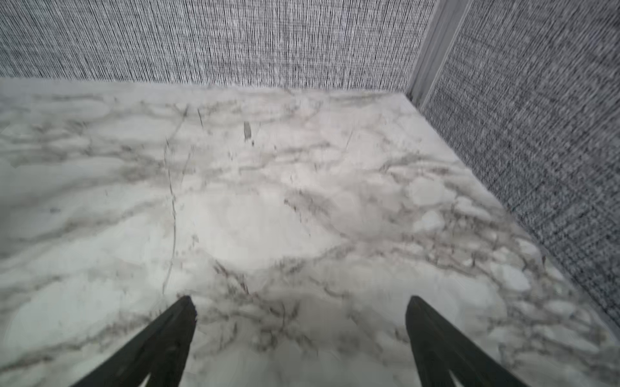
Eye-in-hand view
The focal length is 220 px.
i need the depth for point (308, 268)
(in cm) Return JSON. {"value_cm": 17.6}
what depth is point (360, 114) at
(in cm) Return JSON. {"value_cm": 35.9}
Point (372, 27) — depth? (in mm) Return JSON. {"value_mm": 404}
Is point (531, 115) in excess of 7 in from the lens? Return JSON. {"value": true}
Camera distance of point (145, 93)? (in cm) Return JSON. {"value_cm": 36.1}
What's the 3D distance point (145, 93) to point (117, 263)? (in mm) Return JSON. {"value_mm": 302}
